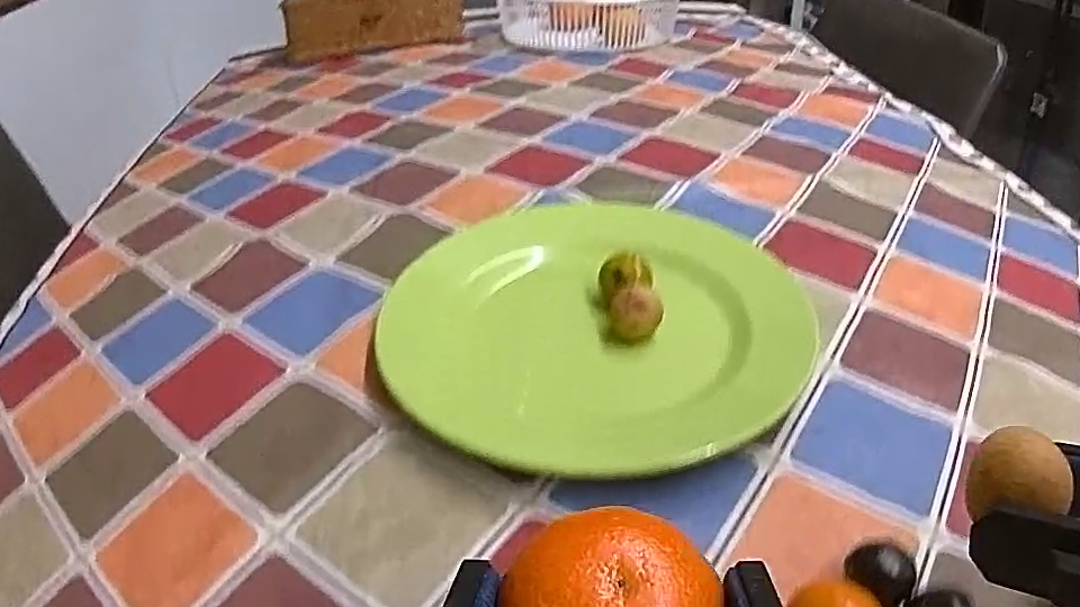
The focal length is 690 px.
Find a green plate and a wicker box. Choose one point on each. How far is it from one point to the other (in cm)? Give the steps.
Green plate: at (496, 352), depth ≈ 33.8 cm
Wicker box: at (415, 7), depth ≈ 80.9 cm
Gap in the image plane ≈ 55.8 cm
Depth gap = 80.9 - 33.8 = 47.1 cm
Straight-line distance = sqrt(gap in the image plane^2 + depth gap^2) = sqrt(55.8^2 + 47.1^2) = 73.0 cm
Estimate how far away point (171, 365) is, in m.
0.337
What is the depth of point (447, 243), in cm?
38.7
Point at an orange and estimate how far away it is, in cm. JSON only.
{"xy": [609, 600], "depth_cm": 10.0}
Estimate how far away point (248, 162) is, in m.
0.554
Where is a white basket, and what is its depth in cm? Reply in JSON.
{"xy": [547, 11], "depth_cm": 76.4}
